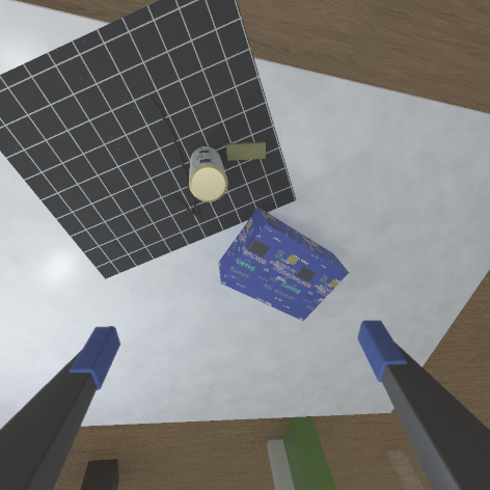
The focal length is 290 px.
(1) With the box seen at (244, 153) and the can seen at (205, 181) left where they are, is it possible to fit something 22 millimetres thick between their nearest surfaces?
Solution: No.
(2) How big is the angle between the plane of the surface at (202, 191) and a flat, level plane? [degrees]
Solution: Around 1 deg.
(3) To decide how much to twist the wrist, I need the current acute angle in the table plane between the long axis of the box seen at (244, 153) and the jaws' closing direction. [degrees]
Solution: Around 1 deg.
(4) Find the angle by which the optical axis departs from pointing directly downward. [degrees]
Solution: Around 30 deg.
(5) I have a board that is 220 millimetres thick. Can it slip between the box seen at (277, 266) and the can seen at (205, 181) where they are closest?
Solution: No.
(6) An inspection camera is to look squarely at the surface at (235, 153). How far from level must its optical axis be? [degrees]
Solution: Around 90 deg.
